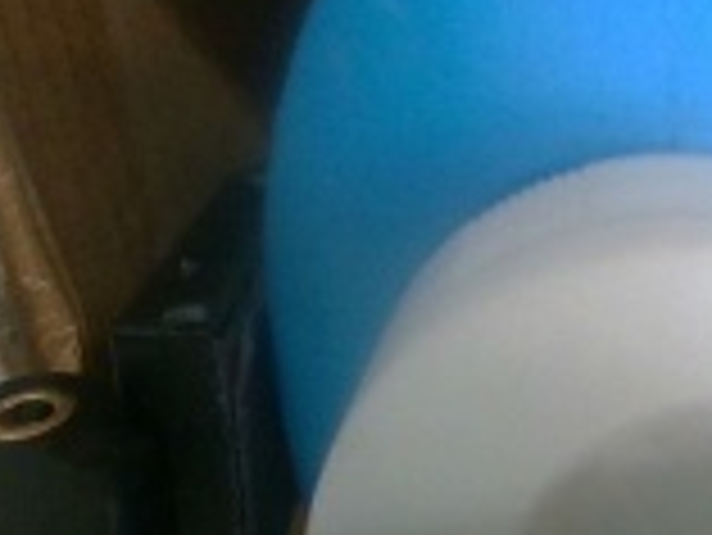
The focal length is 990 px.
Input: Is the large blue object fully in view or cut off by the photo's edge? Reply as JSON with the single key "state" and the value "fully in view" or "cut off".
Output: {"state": "cut off"}
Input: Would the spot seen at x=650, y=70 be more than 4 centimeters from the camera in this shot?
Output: yes
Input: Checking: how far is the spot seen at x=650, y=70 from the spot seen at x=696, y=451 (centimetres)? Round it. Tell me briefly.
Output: roughly 3 centimeters
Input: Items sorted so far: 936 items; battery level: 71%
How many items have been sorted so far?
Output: 936 items
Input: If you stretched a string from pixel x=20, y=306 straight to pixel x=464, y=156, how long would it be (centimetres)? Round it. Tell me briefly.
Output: Around 4 centimeters.
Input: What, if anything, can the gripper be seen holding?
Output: Nothing can be clearly seen held
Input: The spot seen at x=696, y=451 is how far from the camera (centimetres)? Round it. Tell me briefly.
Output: The camera is 5 centimeters from the spot seen at x=696, y=451.
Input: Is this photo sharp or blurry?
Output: Blurry
